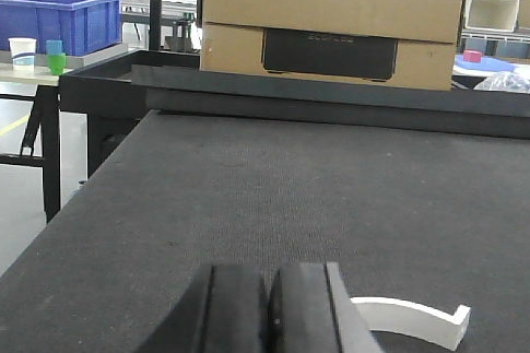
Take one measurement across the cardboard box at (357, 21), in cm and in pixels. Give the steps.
Physical size ≈ 45.5 cm
Edge pixels: (203, 8), (457, 30)
Size in pixels = √((457 − 203)² + (30 − 8)²) = 255 px
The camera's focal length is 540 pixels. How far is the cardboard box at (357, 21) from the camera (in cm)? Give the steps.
Distance = focal length × physical size / size in pixels = 540 × 45.5 / 255 = 96.4 cm
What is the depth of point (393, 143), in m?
0.888
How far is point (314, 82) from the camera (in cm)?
94.5
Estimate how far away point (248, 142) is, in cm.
83.4
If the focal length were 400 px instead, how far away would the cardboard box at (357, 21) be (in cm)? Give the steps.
Distance = focal length × physical size / size in pixels = 400 × 45.5 / 255 = 71.4 cm
